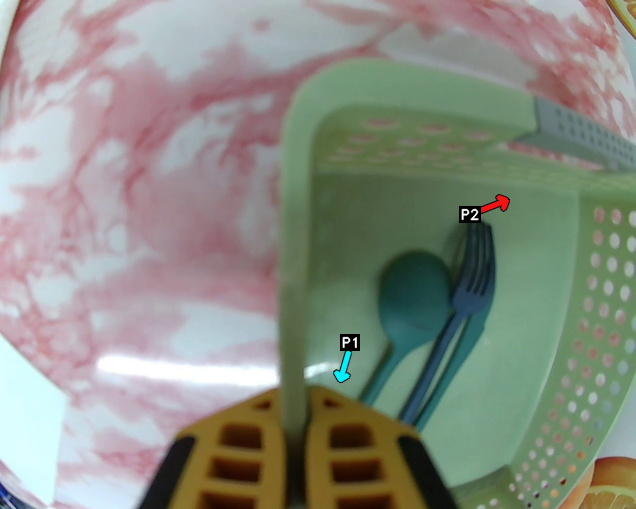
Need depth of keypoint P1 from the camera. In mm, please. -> 152 mm
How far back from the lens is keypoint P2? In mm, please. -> 147 mm
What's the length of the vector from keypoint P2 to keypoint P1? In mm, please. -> 126 mm
